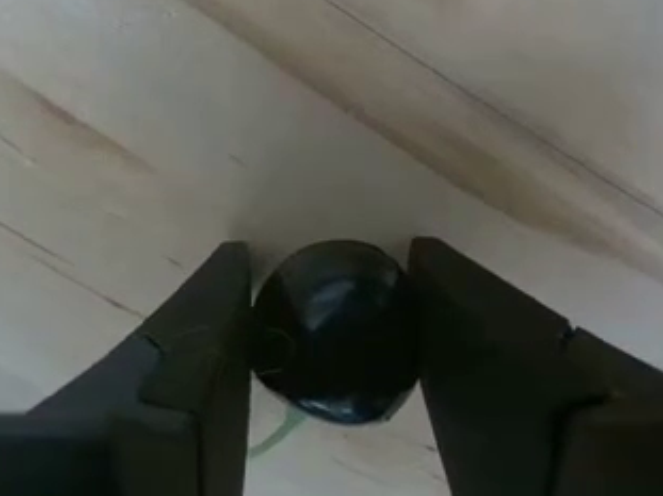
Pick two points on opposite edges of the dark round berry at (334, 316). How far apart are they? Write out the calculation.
Real size ≈ 2.5 cm
Edges: (334, 241), (334, 422)
Apparent size = 422 − 241 = 181 px
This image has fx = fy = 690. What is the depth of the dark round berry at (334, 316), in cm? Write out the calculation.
Distance = focal length × real size / apparent size = 690 × 2.5 / 181 = 9.5 cm
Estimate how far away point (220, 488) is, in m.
0.077
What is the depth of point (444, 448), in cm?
9.0
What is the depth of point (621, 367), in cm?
6.5
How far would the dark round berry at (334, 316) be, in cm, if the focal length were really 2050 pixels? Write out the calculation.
Distance = focal length × real size / apparent size = 2050 × 2.5 / 181 = 28.3 cm
